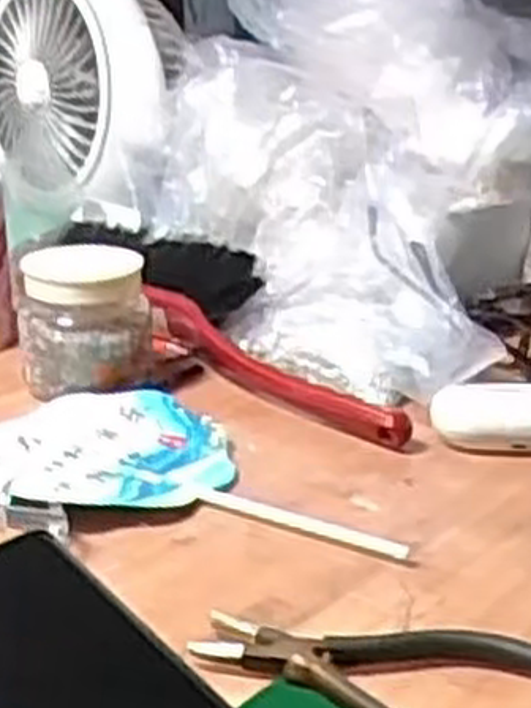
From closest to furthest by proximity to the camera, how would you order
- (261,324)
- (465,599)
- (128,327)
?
(465,599) → (128,327) → (261,324)

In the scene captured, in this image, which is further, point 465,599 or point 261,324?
point 261,324

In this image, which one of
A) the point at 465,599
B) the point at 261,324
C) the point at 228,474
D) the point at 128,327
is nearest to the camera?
the point at 465,599

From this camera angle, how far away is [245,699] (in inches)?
19.10

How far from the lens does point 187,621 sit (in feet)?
1.786

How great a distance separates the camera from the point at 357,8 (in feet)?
3.105

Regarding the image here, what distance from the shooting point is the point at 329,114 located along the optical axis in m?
0.948

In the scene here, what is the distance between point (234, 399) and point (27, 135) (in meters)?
0.433

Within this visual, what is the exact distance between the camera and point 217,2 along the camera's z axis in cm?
114.8

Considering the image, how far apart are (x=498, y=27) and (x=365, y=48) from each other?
127 millimetres

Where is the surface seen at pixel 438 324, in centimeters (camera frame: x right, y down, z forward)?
(11.1, -1.8, 77.8)

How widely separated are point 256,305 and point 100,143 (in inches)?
9.74

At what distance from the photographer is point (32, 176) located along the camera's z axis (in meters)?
1.113

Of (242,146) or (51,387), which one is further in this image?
(242,146)

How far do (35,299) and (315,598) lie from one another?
304mm

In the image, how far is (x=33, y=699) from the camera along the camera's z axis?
0.391 m

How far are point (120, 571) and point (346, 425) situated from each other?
7.75 inches

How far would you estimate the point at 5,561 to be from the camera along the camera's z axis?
439 mm

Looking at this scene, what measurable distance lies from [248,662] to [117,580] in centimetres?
9.9

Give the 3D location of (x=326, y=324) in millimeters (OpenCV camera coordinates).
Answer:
(40, -19, 802)

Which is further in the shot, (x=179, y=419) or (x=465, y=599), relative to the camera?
(x=179, y=419)

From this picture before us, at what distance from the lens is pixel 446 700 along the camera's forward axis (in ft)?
1.558

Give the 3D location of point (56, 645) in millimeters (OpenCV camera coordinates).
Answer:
(-72, 100, 415)
